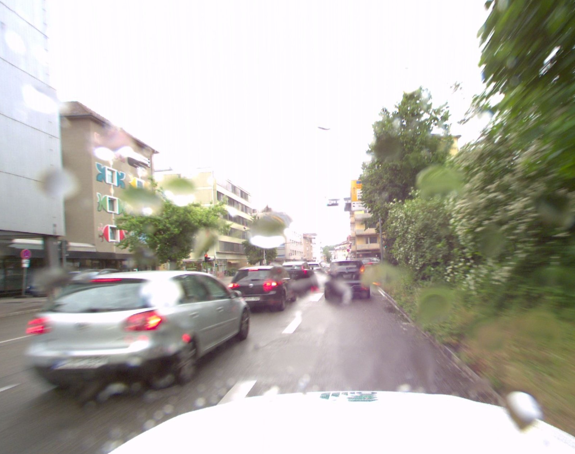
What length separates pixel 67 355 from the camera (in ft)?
13.8

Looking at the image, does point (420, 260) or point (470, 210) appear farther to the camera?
point (420, 260)

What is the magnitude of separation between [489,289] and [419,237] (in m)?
4.77

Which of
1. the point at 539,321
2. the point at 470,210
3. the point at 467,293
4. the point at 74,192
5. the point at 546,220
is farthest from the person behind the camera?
the point at 74,192

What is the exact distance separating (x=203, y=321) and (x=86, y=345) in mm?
1237

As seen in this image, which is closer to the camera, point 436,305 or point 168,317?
point 168,317

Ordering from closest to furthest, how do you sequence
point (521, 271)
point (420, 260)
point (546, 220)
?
point (546, 220), point (521, 271), point (420, 260)

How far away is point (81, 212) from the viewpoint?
3503 centimetres

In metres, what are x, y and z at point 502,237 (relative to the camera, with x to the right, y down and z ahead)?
(3.49, 0.17, 5.19)

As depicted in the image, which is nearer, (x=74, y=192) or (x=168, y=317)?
(x=168, y=317)

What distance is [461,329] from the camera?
5415 mm

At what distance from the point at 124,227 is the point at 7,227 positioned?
14.8 m

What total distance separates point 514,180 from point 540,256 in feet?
3.75

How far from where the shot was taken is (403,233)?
10772 mm

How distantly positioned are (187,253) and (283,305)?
2363 cm

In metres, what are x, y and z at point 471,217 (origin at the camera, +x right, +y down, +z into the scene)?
(3.37, -0.18, 5.97)

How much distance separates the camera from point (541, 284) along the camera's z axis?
435 centimetres

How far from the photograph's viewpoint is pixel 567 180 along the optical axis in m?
4.03

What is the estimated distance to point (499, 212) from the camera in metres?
4.67

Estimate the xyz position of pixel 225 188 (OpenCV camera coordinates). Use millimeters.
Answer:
(-11076, -6811, 70669)

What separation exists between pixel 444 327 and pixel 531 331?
2.25 metres

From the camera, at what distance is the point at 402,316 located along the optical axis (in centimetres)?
959

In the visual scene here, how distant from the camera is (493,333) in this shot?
4.12 metres
